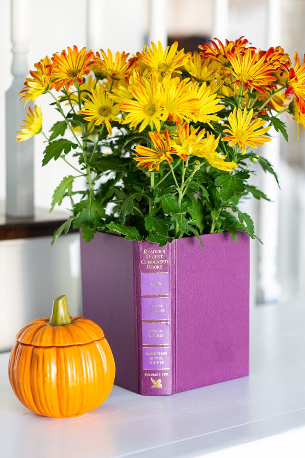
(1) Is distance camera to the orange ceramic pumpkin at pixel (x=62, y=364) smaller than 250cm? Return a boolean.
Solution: True
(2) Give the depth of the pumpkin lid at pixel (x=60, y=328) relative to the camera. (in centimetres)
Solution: 102.7cm
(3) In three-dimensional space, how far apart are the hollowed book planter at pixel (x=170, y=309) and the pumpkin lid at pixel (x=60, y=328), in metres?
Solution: 0.145m
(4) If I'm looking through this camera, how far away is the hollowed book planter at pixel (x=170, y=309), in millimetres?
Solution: 1078mm
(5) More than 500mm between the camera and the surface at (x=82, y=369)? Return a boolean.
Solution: True
